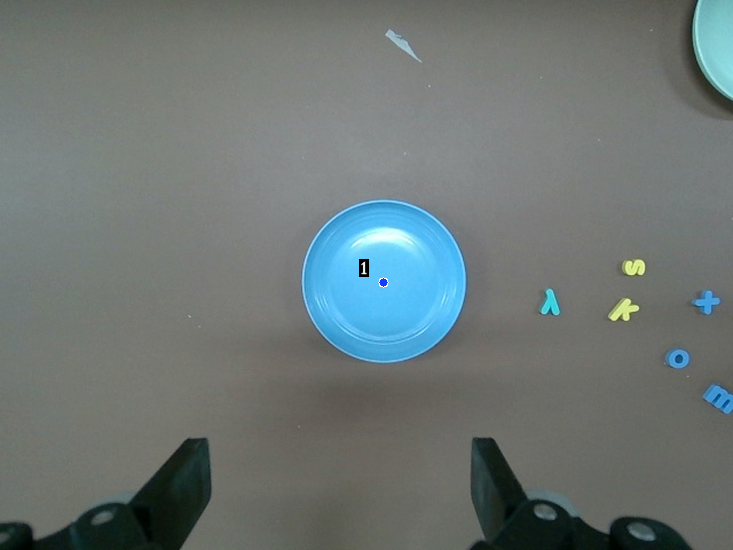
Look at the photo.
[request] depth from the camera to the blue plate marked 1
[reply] Approx. 55.4 cm.
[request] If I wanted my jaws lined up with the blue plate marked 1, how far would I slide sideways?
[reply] Right 2.6 cm.
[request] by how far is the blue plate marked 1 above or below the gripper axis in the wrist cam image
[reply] Up 2.5 cm.
